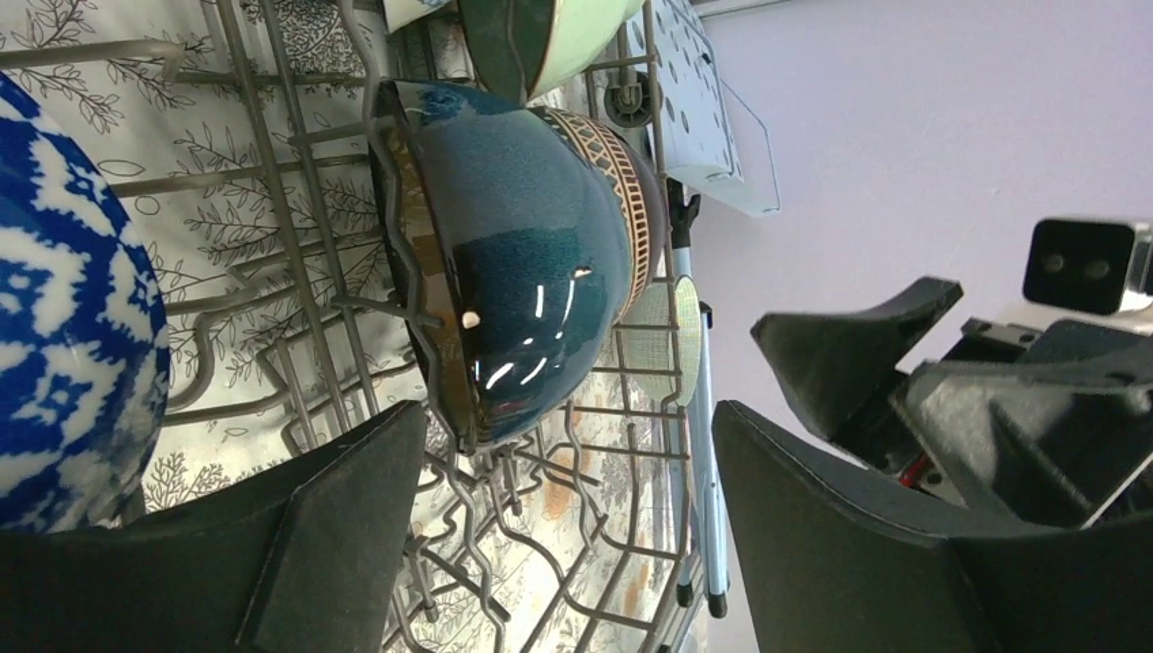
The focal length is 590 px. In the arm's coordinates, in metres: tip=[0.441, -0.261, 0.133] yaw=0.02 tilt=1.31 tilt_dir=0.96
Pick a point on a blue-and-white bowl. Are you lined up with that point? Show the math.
Blue-and-white bowl: at (82, 309)
Where the gripper would land if it went straight down: (500, 402)
Error right in the image ≈ -0.091 m
Error up in the image ≈ 0.020 m
Image right, in the arm's axes = (cos(yaw), sin(yaw)) = (cos(0.02), sin(0.02)) = (1.000, 0.020)
Image up, in the arm's axes = (-sin(yaw), cos(yaw)) = (-0.020, 1.000)
Move = error right × image right + error up × image up = -0.091 × (1.000, 0.020) + 0.020 × (-0.020, 1.000) = (-0.091, 0.018) m
Goal = tip + move = (0.441, -0.261) + (-0.091, 0.018) = (0.350, -0.243) m
Distance to move = √((-0.091)² + 0.018²) = 0.093 m
Lined up (within 0.02 m)? 0.093 ≥ 0.02, so no
